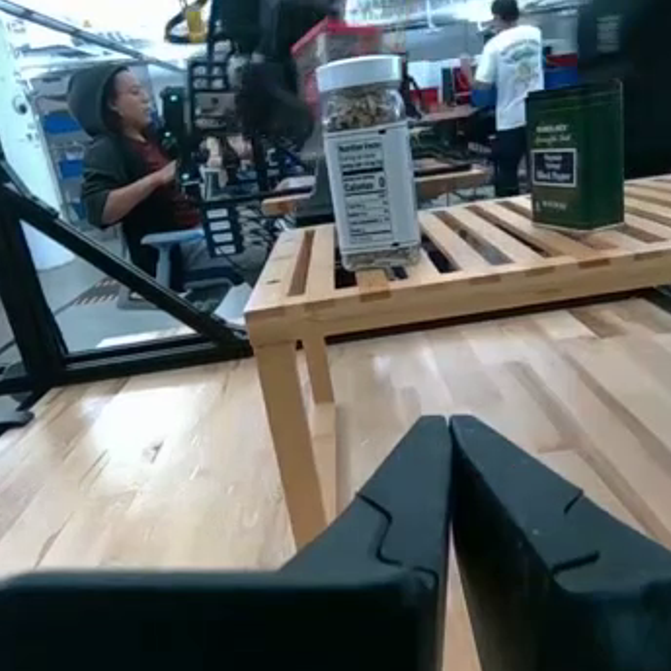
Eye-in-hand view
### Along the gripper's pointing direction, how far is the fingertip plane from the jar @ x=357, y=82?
Around 265 millimetres

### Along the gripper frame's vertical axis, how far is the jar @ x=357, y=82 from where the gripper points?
Up 68 millimetres

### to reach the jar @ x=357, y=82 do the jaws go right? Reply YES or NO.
NO

